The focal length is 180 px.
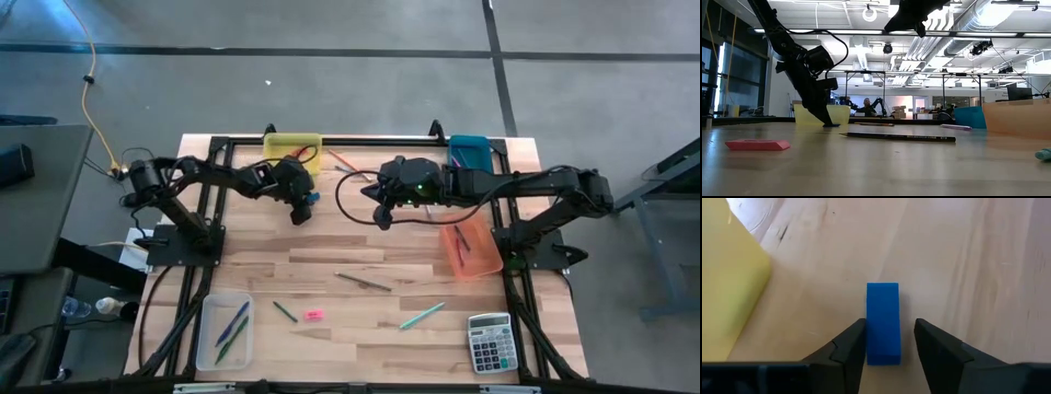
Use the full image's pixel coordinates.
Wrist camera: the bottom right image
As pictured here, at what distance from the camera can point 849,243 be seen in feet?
0.373

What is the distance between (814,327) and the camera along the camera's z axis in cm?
10.1

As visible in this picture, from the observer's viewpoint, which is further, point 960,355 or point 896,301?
point 896,301

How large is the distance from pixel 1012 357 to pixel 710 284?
0.161m

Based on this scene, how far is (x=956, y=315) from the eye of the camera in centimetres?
10.5

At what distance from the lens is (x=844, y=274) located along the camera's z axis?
10.9 centimetres

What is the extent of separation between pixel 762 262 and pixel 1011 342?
156 mm

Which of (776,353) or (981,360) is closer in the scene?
(981,360)

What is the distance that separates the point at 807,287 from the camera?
0.350ft

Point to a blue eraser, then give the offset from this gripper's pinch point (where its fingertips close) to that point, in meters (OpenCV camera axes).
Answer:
[882,322], offset (-0.008, -0.006, -0.018)

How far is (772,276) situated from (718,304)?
30 millimetres

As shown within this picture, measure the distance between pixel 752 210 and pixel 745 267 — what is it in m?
0.048

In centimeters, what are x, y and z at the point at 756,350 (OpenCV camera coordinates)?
(-6.8, 3.0, 9.8)

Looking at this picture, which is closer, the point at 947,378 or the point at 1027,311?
the point at 947,378

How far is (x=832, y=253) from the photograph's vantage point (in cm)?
11.2

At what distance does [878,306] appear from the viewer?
0.307 ft

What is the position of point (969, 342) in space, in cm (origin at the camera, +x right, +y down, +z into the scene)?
(5.3, 2.6, 10.1)

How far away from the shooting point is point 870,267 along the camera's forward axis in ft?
0.361
